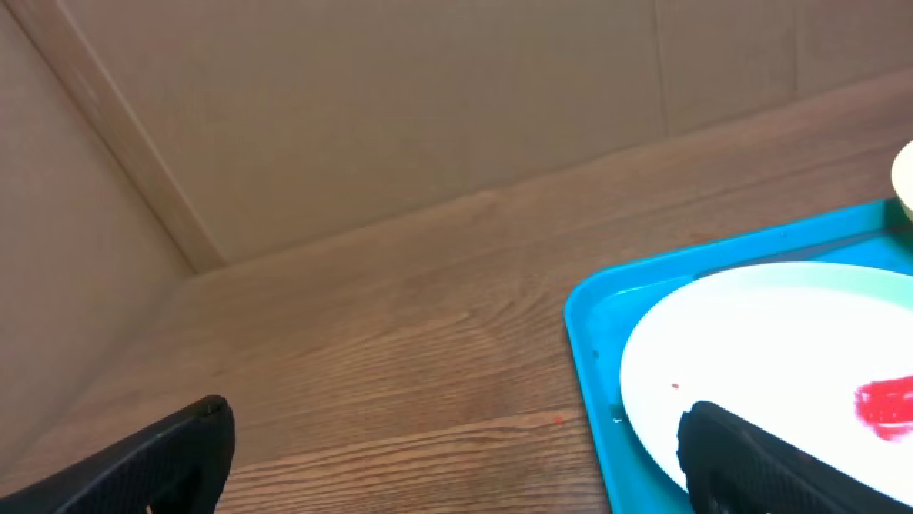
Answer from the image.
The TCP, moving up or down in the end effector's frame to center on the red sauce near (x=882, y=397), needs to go 0.089 m down.
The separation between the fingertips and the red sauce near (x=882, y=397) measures 0.250 m.
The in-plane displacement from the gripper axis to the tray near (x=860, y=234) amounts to 0.285 m right and 0.056 m down.
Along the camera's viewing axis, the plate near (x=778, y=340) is 0.273 m out.
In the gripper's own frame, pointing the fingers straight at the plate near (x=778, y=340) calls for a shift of 0.190 m right and 0.092 m down.
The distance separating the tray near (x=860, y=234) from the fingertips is 0.370 m.
